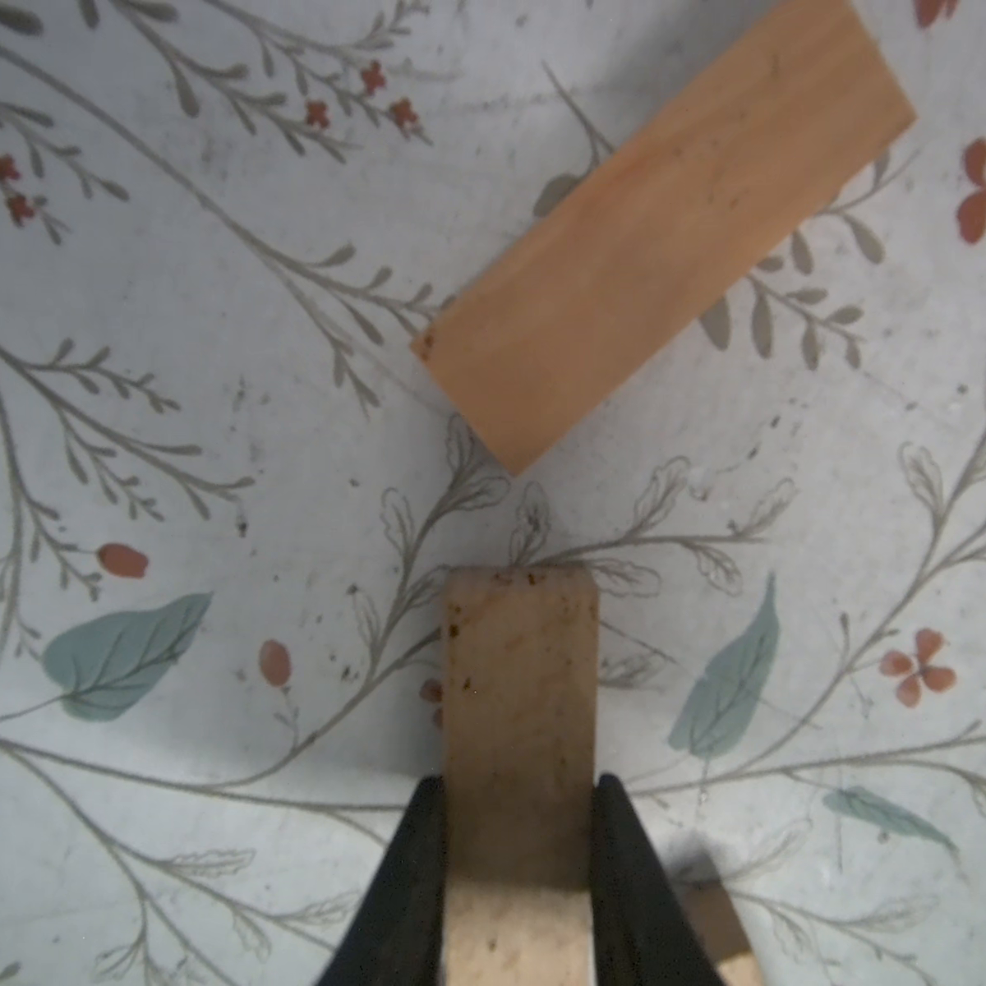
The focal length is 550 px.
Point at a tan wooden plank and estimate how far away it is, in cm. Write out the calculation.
Position in the image: (796, 108)
Opposite edges: (458, 408), (872, 42)
Size in the image = sqrt((872 - 458)^2 + (408 - 42)^2) = 553 px
Actual size ≈ 7.5 cm
Depth = focal length * actual size / size in the image = 550 * 7.5 / 553 = 7.5 cm
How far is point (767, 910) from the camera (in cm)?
10.8
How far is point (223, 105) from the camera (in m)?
0.086
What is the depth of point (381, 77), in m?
0.086
